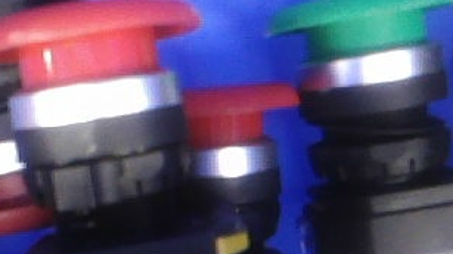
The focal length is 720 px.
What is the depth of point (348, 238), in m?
0.145
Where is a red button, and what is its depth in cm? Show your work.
Position in the image: (90, 39)
Endpoints: (78, 0), (91, 80)
Size in the image = sqrt((91 - 78)**2 + (80 - 0)**2) = 81 px
Actual size ~ 1.2 cm
Depth = focal length * actual size / size in the image = 720 * 1.2 / 81 = 10.7 cm
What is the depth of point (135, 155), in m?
0.114
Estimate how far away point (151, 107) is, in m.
0.114
